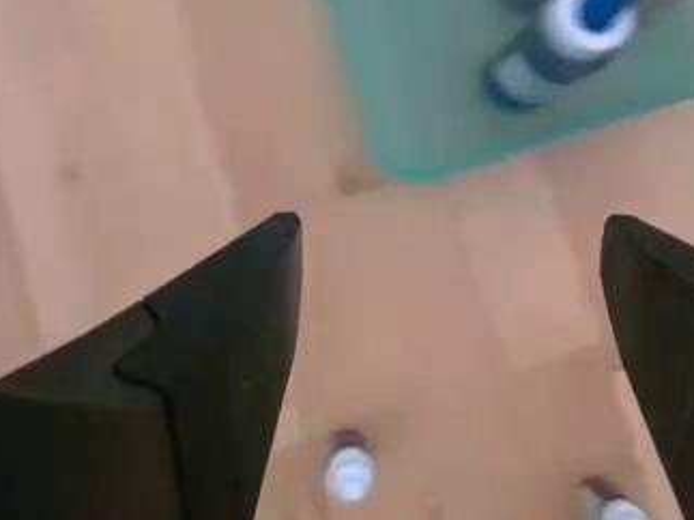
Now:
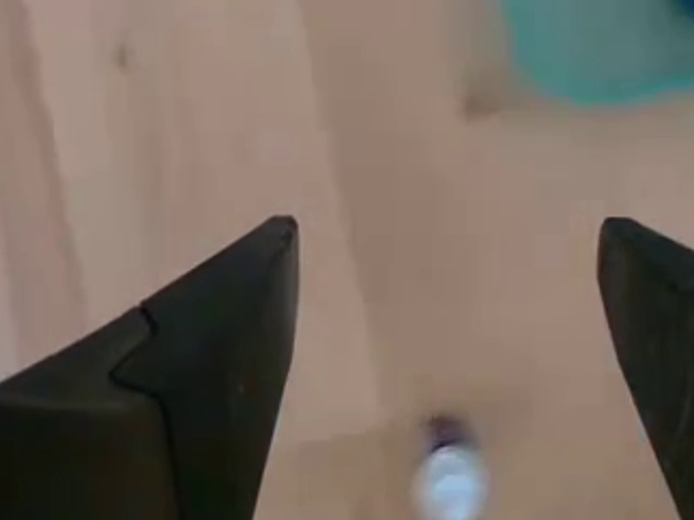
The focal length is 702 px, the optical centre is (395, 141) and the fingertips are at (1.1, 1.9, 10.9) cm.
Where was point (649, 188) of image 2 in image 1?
[484, 236]
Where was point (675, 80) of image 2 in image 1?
[490, 153]
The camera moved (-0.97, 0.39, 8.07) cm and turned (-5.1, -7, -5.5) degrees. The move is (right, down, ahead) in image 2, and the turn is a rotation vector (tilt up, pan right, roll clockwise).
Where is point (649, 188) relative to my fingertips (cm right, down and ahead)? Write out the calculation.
In image 1: (484, 236)
Lens distortion: small
With the camera's turn undone = (484, 236) rotated by (5.1, 7, 5.5) degrees = (565, 187)
Disparity in x = 565 - 649 = -84 px
Pixels from centre = 565 - 395 = 170 px
Depth = (focal length · move right - pixels from centre · move ahead) / disparity = (702 · (-0.97) - 170 · 8.07) / (-84) = (-680.94 - 1371.9) / (-84) = -2052.84 / (-84) = 24.4 cm
Right of the camera = (x - centre x) · depth / focal length = (649 - 395) · 24.4 / 702 = 8.8 cm
Down from the camera = (y - centre y) · depth / focal length = (188 - 141) · 24.4 / 702 = 1.6 cm
Offset = (right, down, depth) - fingertips = (8.8, 1.6, 24.4) - (1.1, 1.9, 10.9) = (7.7, -0.3, 13.5) cm
Would closing now pinch that exact spot? no
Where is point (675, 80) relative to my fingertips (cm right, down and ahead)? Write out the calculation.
In image 1: (490, 153)
Lens distortion: small
With the camera's turn undone = (490, 153) rotated by (5.1, 7, 5.5) degrees = (581, 103)
Disparity in x = 581 - 675 = -94 px
Pixels from centre = 581 - 395 = 186 px
Depth = (focal length · move right - pixels from centre · move ahead) / disparity = (702 · (-0.97) - 186 · 8.07) / (-94) = (-680.94 - 1501.02) / (-94) = -2181.96 / (-94) = 23.2 cm
Right of the camera = (x - centre x) · depth / focal length = (675 - 395) · 23.2 / 702 = 9.3 cm
Down from the camera = (y - centre y) · depth / focal length = (80 - 141) · 23.2 / 702 = -2.0 cm
Offset = (right, down, depth) - fingertips = (9.3, -2.0, 23.2) - (1.1, 1.9, 10.9) = (8.2, -3.9, 12.3) cm
Would closing now pinch that exact spot? no
